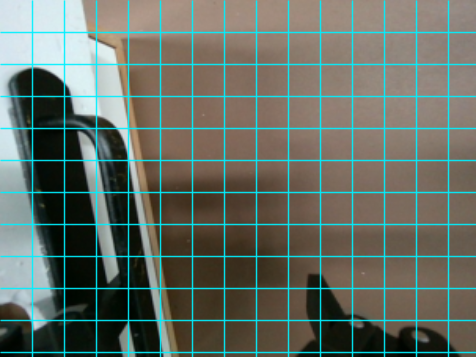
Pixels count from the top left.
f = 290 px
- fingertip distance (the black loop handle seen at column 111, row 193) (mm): 84
